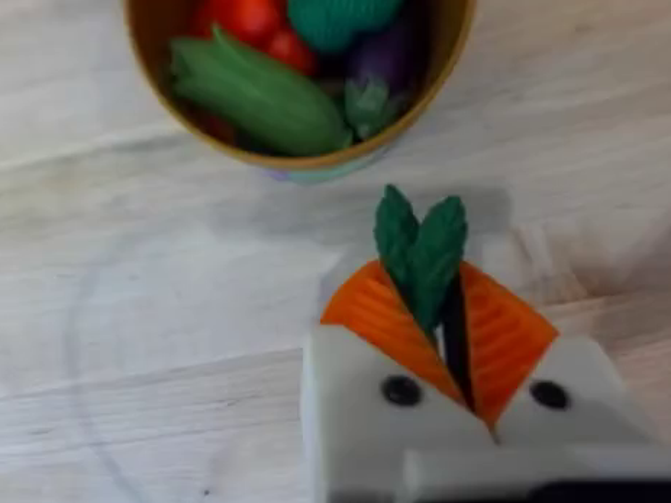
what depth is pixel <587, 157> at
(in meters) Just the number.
0.304

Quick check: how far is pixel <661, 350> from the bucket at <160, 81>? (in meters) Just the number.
0.293

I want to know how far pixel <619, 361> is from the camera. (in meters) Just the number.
0.303

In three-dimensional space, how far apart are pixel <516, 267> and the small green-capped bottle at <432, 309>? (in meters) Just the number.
No small green-capped bottle in this image

